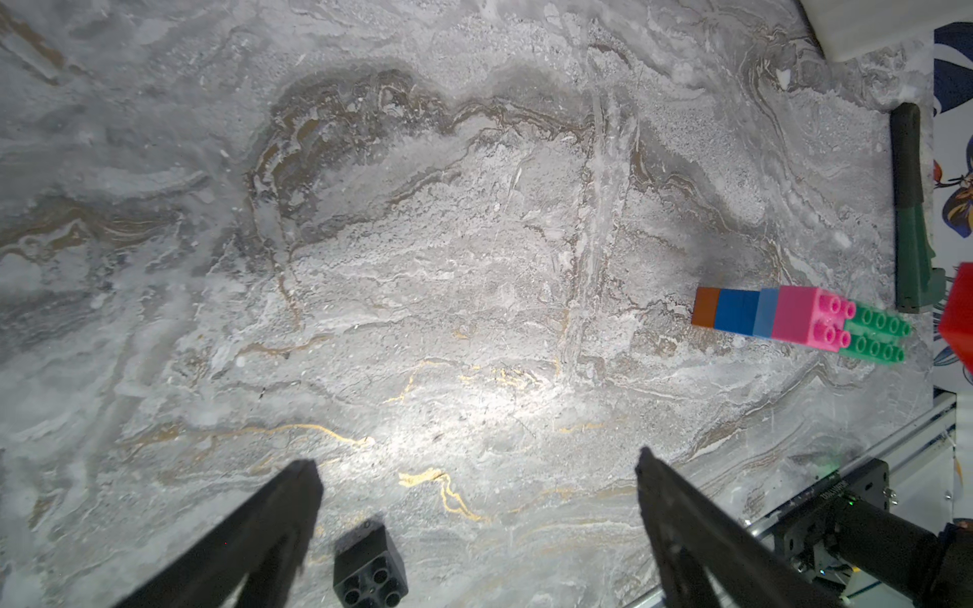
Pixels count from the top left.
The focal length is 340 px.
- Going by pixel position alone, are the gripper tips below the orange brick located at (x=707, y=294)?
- yes
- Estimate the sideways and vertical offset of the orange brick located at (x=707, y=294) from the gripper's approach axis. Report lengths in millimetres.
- 190 mm right / 44 mm down
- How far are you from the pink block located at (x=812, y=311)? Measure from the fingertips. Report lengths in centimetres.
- approximately 21 cm
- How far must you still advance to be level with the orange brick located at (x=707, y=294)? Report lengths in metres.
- approximately 0.19 m
